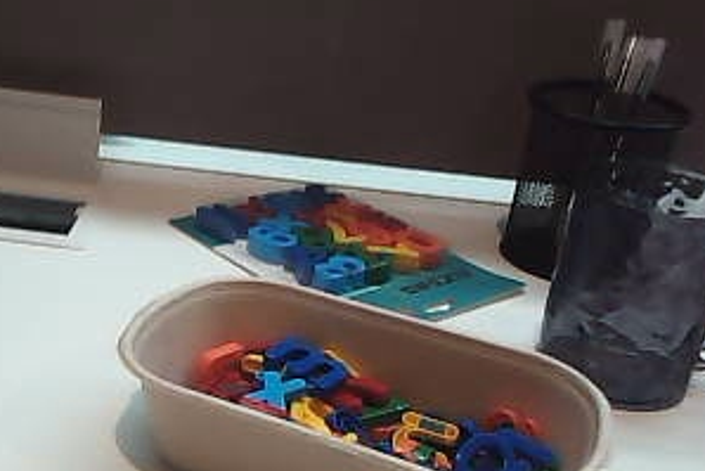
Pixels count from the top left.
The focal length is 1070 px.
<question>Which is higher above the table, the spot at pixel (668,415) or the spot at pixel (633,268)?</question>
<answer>the spot at pixel (633,268)</answer>
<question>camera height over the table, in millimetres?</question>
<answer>approx. 252 mm</answer>
